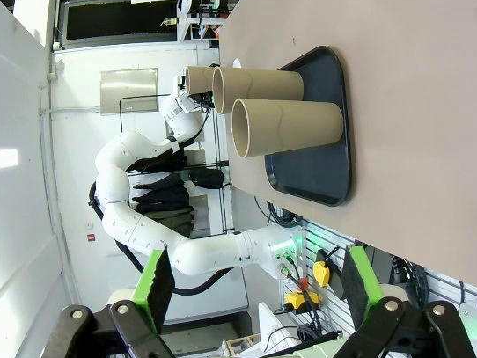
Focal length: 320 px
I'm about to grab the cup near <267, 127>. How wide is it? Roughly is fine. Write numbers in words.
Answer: seventy millimetres
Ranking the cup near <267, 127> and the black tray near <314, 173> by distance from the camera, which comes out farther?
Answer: the black tray
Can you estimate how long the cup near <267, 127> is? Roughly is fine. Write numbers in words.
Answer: one hundred seventy-three millimetres
